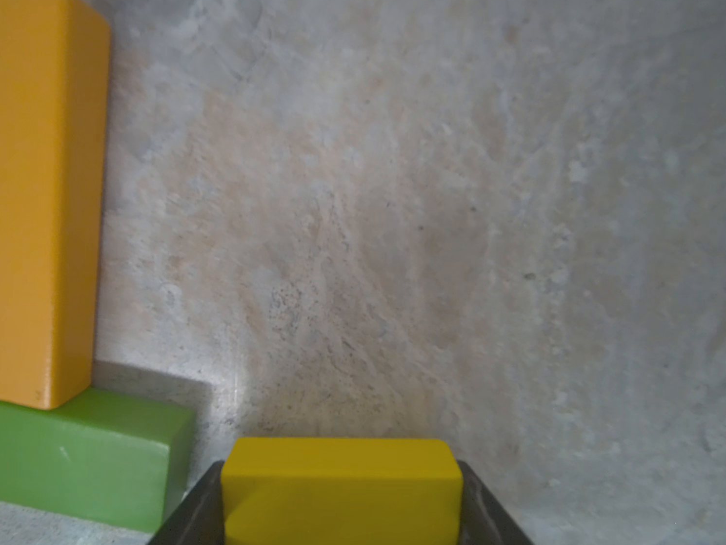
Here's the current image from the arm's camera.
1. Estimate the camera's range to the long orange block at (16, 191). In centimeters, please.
7.0 cm
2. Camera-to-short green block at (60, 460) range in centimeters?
7.9 cm
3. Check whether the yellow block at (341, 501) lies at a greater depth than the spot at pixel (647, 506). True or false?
false
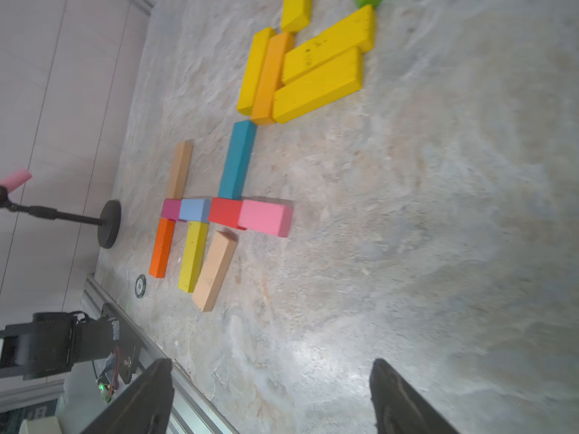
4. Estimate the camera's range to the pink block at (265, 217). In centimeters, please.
24.4 cm
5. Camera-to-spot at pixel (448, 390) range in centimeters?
14.9 cm
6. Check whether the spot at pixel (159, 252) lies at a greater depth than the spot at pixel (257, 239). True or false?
true
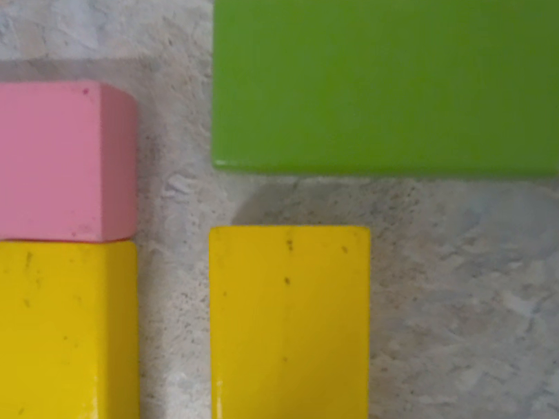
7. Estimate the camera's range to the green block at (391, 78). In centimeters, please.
8.1 cm
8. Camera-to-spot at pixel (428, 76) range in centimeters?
8.0 cm
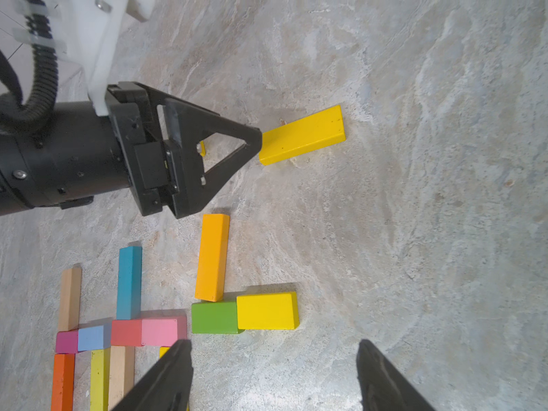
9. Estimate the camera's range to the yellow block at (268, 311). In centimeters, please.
21.6 cm
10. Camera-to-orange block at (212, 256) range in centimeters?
25.6 cm
